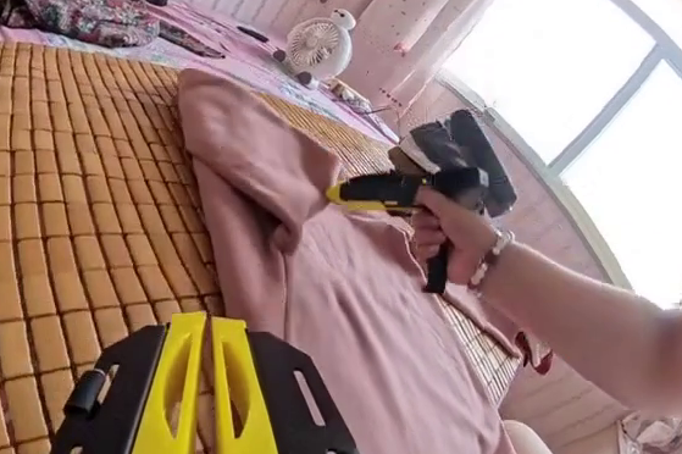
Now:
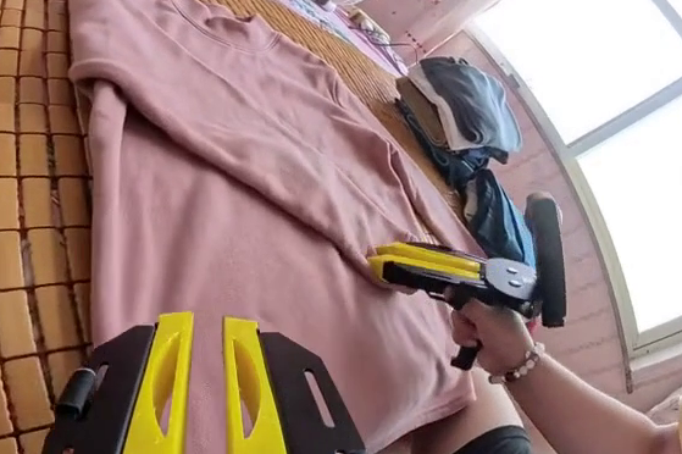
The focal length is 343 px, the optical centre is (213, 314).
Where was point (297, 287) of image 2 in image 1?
[358, 408]
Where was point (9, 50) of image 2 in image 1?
[54, 202]
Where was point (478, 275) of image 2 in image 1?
moved
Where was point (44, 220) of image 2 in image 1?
hidden
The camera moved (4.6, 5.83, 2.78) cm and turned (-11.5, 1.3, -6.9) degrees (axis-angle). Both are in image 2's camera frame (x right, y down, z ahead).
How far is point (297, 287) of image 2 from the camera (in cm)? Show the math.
Same point in image 1: (358, 408)
Lens distortion: too large to triangulate
Depth ≈ 25.9 cm
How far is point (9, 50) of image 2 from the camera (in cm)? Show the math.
Same point in image 1: (54, 202)
Lens distortion: too large to triangulate
Depth ≈ 19.9 cm
